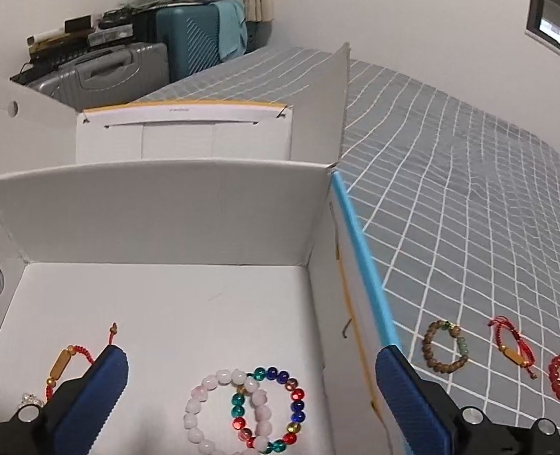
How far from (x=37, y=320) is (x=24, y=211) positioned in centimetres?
11.1

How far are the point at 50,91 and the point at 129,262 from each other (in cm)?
58.2

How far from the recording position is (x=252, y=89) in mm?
795

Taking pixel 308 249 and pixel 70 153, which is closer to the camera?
pixel 308 249

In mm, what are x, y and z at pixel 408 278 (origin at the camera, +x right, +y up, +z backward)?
(151, -56, -335)

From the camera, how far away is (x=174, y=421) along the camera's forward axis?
0.624 ft

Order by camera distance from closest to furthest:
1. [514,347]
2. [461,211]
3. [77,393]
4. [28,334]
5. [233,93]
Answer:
[77,393]
[28,334]
[514,347]
[461,211]
[233,93]

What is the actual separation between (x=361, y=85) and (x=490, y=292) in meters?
0.766

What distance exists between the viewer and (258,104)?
1.499ft

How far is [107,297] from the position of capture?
260 mm

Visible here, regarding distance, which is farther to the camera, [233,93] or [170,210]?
[233,93]

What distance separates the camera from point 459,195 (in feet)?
1.739

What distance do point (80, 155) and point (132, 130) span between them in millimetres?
98

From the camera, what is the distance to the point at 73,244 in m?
0.265

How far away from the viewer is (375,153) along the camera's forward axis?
0.593 meters

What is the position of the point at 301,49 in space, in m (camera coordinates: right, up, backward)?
(0.099, 0.706, -1.076)

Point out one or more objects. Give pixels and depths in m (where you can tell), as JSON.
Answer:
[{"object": "pink bead bracelet", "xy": [191, 421]}, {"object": "brown bead bracelet", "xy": [442, 354]}, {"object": "multicoloured bead bracelet", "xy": [294, 406]}, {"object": "gold bar", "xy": [65, 360], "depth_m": 0.200}, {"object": "grey checked spread", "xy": [472, 219], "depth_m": 0.471}, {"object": "open white cardboard box", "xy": [157, 209], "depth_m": 0.253}]

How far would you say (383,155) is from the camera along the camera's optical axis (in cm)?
59.2
